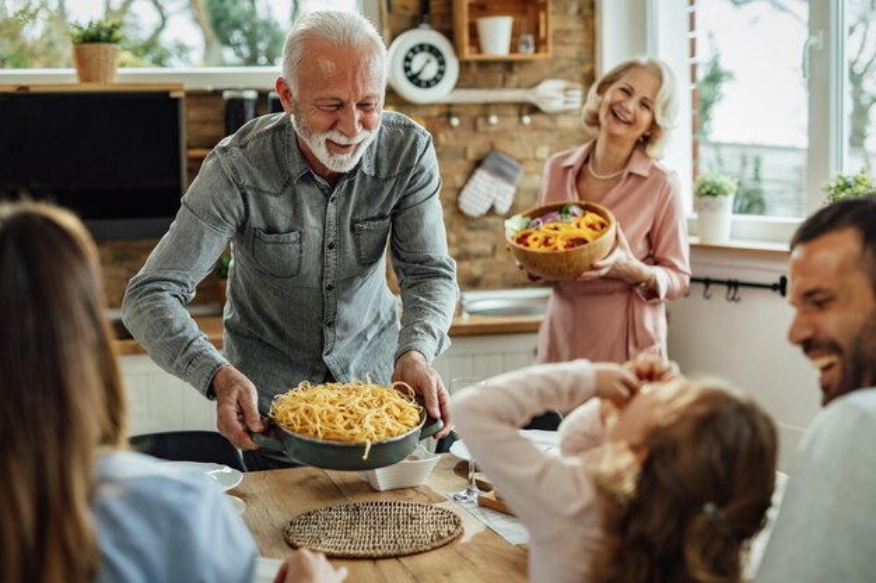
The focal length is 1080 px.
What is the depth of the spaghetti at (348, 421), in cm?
201.2
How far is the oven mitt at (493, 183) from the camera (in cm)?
496.5
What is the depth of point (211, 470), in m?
2.336
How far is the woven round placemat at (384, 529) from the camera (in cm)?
200.6
